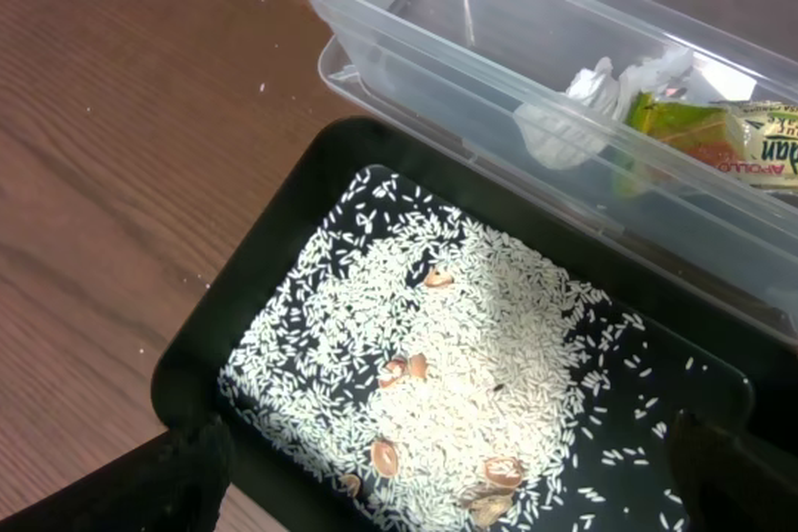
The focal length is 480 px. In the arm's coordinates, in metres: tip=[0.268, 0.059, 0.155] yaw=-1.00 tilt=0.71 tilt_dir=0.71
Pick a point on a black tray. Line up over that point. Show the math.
Black tray: at (250, 250)
Spot straight below the gripper: (477, 407)
Error right in the picture ≈ -0.119 m
Error up in the picture ≈ 0.080 m
Picture right, in the arm's axes = (cos(yaw), sin(yaw)) = (cos(-1.00), sin(-1.00)) = (0.540, -0.841)
Picture up, in the arm's axes = (-sin(yaw), cos(yaw)) = (0.841, 0.540)
Move = error right × picture right + error up × picture up = -0.119 × (0.540, -0.841) + 0.080 × (0.841, 0.540) = (0.003, 0.143) m
Target = tip + move = (0.268, 0.059) + (0.003, 0.143) = (0.271, 0.202) m
Distance to move = √(0.003² + 0.143²) = 0.143 m
Lined up already (within 0.02 m)? 0.143 ≥ 0.02, so no
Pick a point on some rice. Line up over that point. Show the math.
Rice: at (472, 339)
Spot straight below the gripper: (477, 407)
Error right in the picture ≈ -0.003 m
Error up in the picture ≈ 0.036 m
Picture right, in the arm's axes = (cos(yaw), sin(yaw)) = (cos(-1.00), sin(-1.00)) = (0.540, -0.841)
Picture up, in the arm's axes = (-sin(yaw), cos(yaw)) = (0.841, 0.540)
Move = error right × picture right + error up × picture up = -0.003 × (0.540, -0.841) + 0.036 × (0.841, 0.540) = (0.029, 0.022) m
Target = tip + move = (0.268, 0.059) + (0.029, 0.022) = (0.297, 0.081) m
Distance to move = √(0.029² + 0.022²) = 0.036 m
Lined up already (within 0.02 m)? 0.036 ≥ 0.02, so no
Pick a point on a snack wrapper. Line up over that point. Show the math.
Snack wrapper: at (767, 145)
Spot straight below the gripper: (477, 407)
Error right in the picture ≈ 0.154 m
Error up in the picture ≈ 0.136 m
Picture right, in the arm's axes = (cos(yaw), sin(yaw)) = (cos(-1.00), sin(-1.00)) = (0.540, -0.841)
Picture up, in the arm's axes = (-sin(yaw), cos(yaw)) = (0.841, 0.540)
Move = error right × picture right + error up × picture up = 0.154 × (0.540, -0.841) + 0.136 × (0.841, 0.540) = (0.198, -0.056) m
Target = tip + move = (0.268, 0.059) + (0.198, -0.056) = (0.466, 0.003) m
Distance to move = √(0.198² + (-0.056)²) = 0.206 m
Lined up already (within 0.02 m)? 0.206 ≥ 0.02, so no
